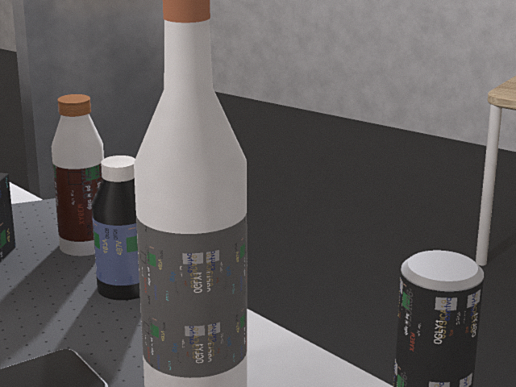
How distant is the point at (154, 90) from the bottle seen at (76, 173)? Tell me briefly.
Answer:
About 6.3 feet, straight-line.
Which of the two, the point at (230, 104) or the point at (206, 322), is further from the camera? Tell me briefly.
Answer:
Looks like the point at (230, 104).
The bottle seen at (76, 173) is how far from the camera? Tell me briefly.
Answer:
3.0 feet.
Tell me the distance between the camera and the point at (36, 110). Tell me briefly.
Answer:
Its depth is about 8.4 feet.
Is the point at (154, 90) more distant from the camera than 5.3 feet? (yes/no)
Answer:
yes
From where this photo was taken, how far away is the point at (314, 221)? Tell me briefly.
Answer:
Somewhere near 9.2 feet.
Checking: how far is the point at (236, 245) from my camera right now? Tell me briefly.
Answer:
Roughly 2.2 feet.
